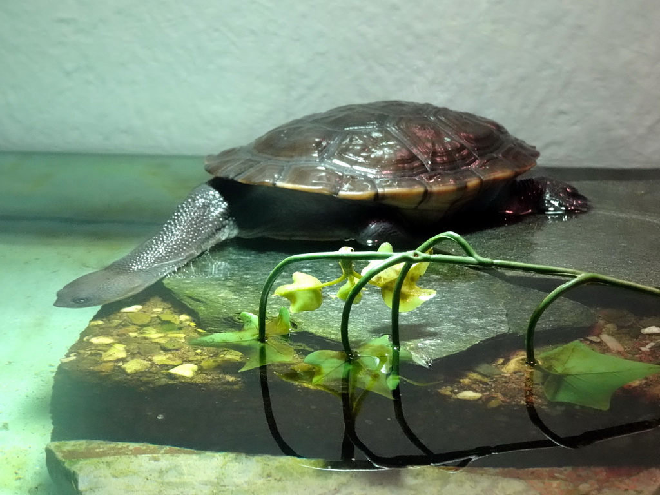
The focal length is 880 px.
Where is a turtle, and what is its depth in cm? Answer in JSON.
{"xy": [339, 188], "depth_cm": 56.5}
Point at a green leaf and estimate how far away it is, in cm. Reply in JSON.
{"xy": [362, 367], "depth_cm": 41.8}
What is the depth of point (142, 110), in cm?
81.2
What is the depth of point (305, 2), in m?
0.76
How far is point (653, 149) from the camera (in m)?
0.79
